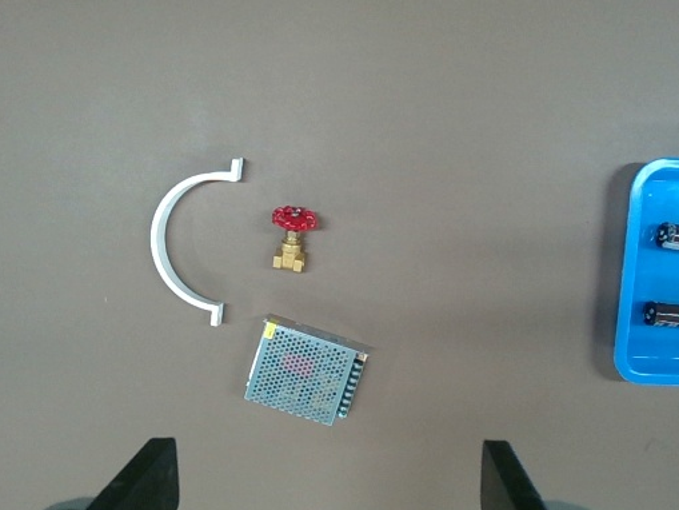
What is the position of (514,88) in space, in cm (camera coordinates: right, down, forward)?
(20.3, -19.2, 59.5)

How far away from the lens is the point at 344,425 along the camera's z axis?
650 millimetres

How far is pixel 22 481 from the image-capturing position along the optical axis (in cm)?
68.2

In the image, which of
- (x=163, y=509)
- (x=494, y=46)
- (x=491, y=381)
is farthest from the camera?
(x=491, y=381)

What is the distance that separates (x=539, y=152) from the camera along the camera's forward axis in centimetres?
60.0

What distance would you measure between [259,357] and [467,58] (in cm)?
42.3

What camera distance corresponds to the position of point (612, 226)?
604mm

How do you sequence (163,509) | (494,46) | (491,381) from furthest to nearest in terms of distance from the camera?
(491,381) → (494,46) → (163,509)

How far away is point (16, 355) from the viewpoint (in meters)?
0.664

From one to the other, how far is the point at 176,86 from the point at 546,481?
2.194 feet

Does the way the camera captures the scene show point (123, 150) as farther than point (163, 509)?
Yes

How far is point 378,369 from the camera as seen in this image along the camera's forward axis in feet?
2.096

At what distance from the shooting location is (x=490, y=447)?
138 millimetres

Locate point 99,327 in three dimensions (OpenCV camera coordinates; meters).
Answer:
(-0.300, 0.092, 0.654)

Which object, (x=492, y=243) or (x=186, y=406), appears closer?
(x=492, y=243)

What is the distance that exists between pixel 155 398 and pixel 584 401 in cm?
54.4

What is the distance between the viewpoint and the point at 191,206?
631 mm

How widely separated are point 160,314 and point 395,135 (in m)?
0.360

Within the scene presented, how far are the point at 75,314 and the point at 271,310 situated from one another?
0.808ft

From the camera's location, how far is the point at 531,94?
0.594m

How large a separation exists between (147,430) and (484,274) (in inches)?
18.56

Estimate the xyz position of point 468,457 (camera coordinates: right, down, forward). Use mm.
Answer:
(166, 259, 644)

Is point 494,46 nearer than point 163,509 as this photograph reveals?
No
